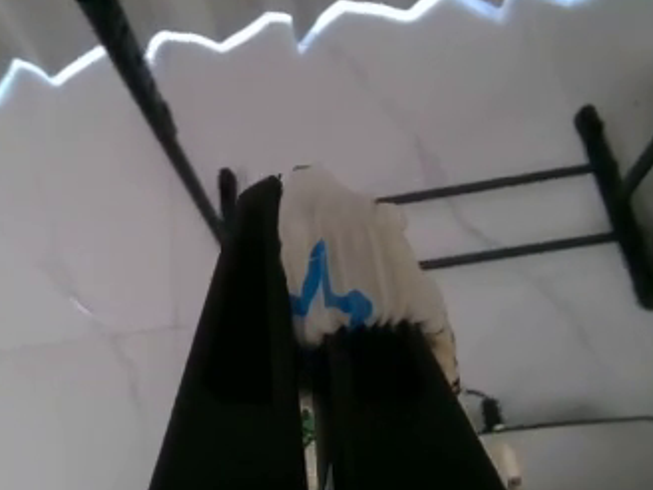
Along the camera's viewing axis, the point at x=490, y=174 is 1.31 meters out.
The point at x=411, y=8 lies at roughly 1.47 meters from the camera.
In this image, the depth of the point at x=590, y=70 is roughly 1.39 meters.
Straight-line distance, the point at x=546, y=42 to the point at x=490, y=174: 0.34 meters.
